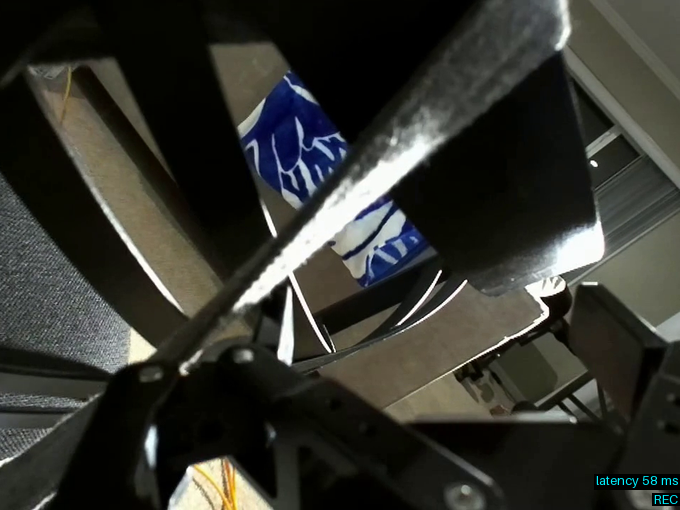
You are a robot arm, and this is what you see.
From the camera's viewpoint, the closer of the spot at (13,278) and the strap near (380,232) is the spot at (13,278).
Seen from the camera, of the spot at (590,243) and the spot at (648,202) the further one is the spot at (648,202).
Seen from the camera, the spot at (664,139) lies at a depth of 3.76 m.
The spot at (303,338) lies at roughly 0.22 m from the camera.
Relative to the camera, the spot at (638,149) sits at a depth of 3.84 m.
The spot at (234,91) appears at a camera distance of 1.53 m.
